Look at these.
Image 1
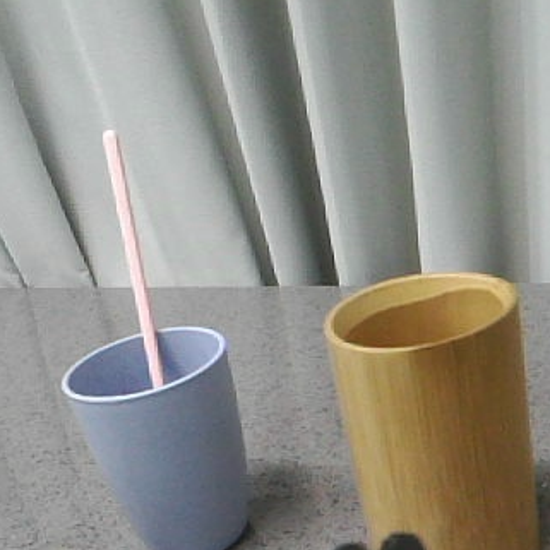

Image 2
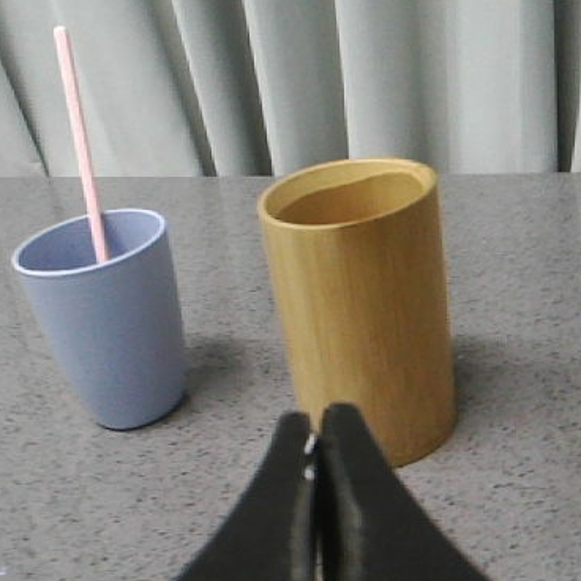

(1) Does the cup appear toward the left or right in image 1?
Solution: Left.
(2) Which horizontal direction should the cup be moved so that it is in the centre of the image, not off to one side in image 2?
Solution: Right.
